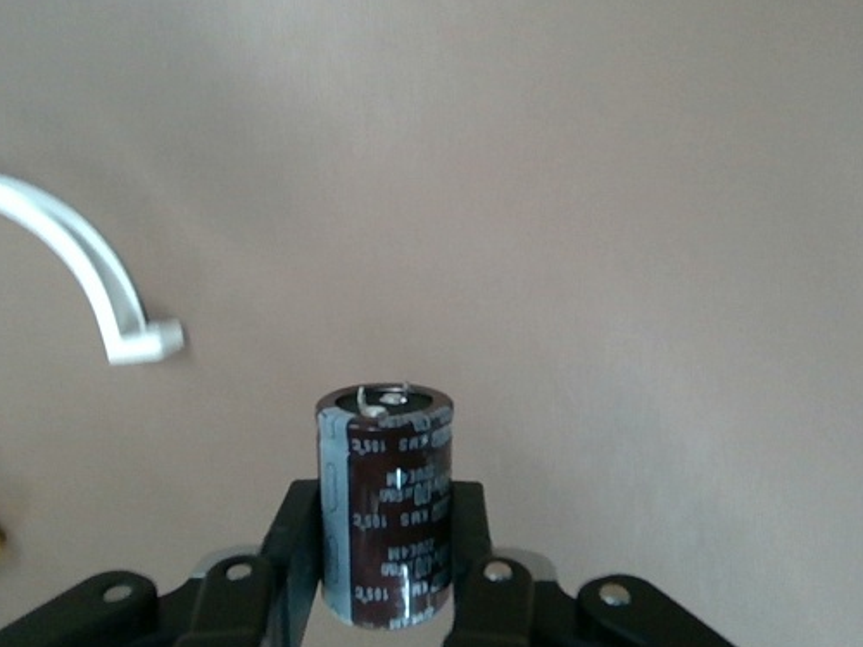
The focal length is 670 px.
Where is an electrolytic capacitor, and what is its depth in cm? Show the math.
Position in the image: (384, 506)
Endpoints: (384, 383), (384, 628)
Apparent size = 628 - 383 = 245 px
Actual size ≈ 5.1 cm
Depth = focal length × actual size / apparent size = 670 × 5.1 / 245 = 13.9 cm
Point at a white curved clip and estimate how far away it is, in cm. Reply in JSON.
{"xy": [35, 211], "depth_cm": 28.7}
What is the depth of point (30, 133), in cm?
30.0
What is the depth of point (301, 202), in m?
0.31
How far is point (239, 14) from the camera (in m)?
0.29
